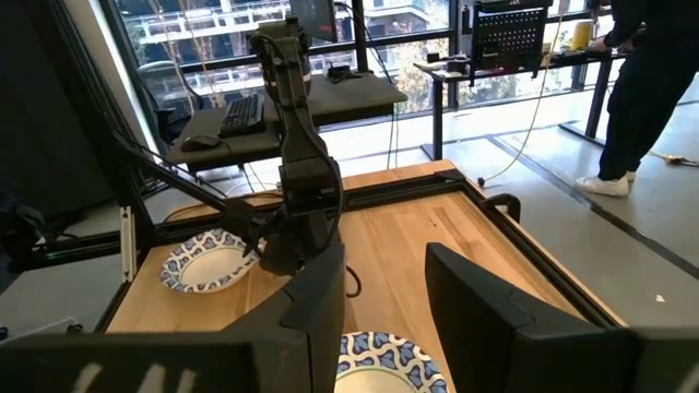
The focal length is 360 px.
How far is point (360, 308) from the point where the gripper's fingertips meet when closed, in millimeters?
480

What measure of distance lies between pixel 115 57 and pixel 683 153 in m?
4.59

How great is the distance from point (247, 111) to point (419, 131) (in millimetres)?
2433

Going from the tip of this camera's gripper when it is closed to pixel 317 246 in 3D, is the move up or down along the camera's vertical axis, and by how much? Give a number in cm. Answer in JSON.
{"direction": "down", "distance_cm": 5.4}

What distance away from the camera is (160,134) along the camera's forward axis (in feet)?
10.65

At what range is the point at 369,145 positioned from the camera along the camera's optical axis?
3346 millimetres

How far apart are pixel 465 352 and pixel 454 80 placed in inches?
96.73

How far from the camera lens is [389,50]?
3.56 meters

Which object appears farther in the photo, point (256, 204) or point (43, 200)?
point (43, 200)

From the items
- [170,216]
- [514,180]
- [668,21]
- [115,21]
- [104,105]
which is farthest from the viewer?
[115,21]

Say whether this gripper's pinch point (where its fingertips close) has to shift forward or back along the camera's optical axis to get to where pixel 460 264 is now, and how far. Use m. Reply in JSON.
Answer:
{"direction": "back", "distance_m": 0.022}

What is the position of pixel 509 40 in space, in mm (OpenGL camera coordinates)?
(951, 967, -2182)

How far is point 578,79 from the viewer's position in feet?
12.84

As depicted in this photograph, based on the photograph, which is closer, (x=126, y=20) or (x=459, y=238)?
(x=459, y=238)

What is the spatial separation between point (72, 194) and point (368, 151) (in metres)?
2.36

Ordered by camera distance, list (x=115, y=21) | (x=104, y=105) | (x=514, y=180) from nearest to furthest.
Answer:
(x=104, y=105)
(x=514, y=180)
(x=115, y=21)

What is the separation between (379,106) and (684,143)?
302.5cm

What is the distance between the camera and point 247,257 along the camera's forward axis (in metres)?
0.65

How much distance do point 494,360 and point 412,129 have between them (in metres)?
3.62

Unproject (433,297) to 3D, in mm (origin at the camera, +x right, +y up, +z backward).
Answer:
(21, -27, -95)

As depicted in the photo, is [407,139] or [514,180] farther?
[407,139]

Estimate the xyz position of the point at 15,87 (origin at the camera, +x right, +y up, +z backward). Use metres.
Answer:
(-2.238, 0.714, -2.306)

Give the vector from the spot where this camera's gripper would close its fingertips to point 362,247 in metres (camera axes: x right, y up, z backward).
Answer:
(0.001, -0.081, -0.588)

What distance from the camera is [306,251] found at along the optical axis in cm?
53.3

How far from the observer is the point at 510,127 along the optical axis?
11.364 feet

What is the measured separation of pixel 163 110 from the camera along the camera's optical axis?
124.05 inches

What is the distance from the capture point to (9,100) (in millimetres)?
2312
